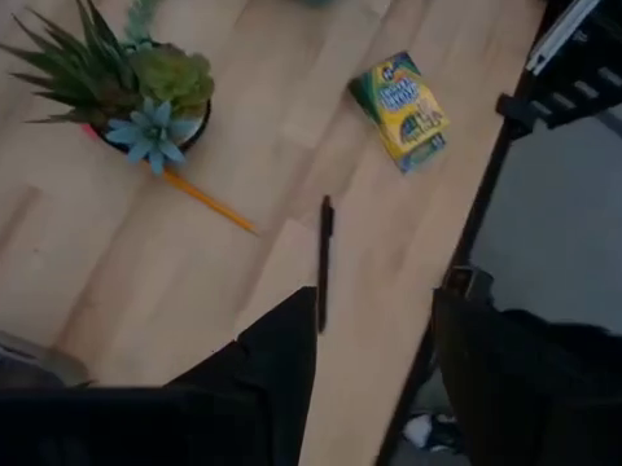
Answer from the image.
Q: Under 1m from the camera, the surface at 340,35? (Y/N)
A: Y
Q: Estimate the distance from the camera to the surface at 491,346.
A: about 0.071m
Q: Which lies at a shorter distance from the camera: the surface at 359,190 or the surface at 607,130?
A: the surface at 359,190
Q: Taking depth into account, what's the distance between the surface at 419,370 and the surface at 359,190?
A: about 0.214m
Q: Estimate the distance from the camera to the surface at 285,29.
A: about 0.462m
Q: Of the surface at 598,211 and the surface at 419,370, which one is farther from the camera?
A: the surface at 598,211
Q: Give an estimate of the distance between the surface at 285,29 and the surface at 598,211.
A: about 1.742m
